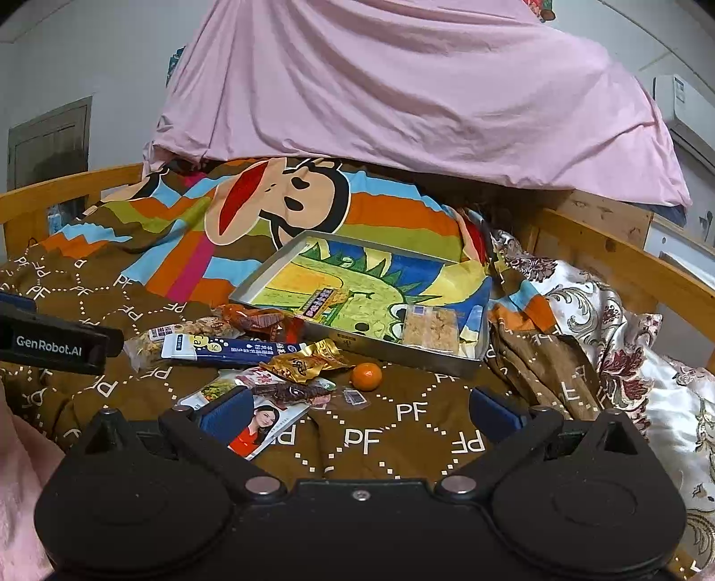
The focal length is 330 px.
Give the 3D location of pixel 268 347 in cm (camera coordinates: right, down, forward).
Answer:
(-11.0, 4.6, 38.5)

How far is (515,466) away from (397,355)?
13.36 inches

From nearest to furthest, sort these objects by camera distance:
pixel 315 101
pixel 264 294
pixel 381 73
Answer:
pixel 264 294 < pixel 381 73 < pixel 315 101

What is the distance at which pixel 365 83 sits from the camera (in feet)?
2.40

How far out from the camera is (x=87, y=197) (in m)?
0.57

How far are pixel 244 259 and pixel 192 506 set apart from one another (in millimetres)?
568

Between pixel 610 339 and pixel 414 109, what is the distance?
67.0cm

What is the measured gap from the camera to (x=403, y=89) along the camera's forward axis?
69.1 cm

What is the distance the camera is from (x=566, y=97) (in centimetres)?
57.2

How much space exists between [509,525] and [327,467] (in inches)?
8.70

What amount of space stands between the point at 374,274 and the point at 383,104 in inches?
18.89

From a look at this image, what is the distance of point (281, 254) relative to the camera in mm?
575

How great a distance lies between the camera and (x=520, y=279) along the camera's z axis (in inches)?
22.07

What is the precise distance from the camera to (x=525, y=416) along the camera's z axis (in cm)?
8.7

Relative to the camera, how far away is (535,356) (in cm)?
37.3

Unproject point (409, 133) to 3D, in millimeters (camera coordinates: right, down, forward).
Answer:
(115, -424, 730)

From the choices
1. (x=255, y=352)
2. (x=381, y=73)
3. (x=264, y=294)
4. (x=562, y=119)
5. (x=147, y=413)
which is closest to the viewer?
(x=147, y=413)

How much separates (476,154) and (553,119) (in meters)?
0.23

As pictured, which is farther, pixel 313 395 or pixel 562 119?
pixel 562 119

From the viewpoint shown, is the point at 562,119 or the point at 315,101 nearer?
the point at 562,119

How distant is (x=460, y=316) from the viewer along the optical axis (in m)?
0.47

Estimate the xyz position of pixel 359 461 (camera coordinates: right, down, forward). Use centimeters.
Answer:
(-0.2, 12.4, 25.0)

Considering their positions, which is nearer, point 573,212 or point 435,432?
point 435,432
